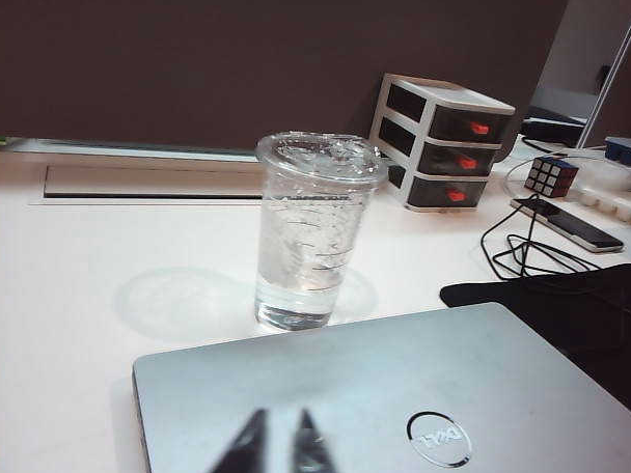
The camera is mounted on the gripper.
Could you work out the distance between point [353, 330] and point [630, 89]?
A. 478 mm
B. 253 mm
C. 904 mm
D. 134 mm
C.
Next, the distance between point [408, 271] and point [295, 95].
A. 316 mm
B. 524 mm
C. 867 mm
A.
How far from point [85, 342] is point [75, 181]?
A. 293 mm
B. 69 mm
C. 142 mm
A.
Point [630, 89] vs point [85, 342], which is nearer the lens?
A. point [85, 342]
B. point [630, 89]
A.
Which of point [408, 271] and point [353, 330] is at the greater distance from the camera?
A. point [353, 330]
B. point [408, 271]
B.
